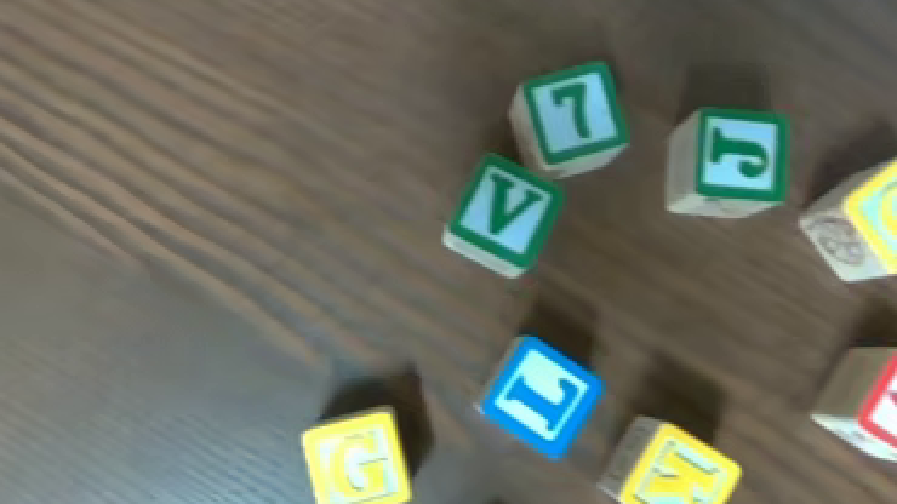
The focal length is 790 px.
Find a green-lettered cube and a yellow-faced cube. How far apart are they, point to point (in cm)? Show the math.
Green-lettered cube: pixel (726, 141), depth ~ 25.8 cm
Yellow-faced cube: pixel (352, 451), depth ~ 25.5 cm
Difference across the image ~ 15.9 cm
Depth difference = 25.8 - 25.5 = 0.3 cm
Straight-line distance = sqrt(difference across the image**2 + depth difference**2) = sqrt(15.9**2 + 0.3**2) = 15.9 cm
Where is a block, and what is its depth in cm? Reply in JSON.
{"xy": [893, 405], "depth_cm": 25.2}
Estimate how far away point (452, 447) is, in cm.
28.5
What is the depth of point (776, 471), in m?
0.281
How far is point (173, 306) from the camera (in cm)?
29.0
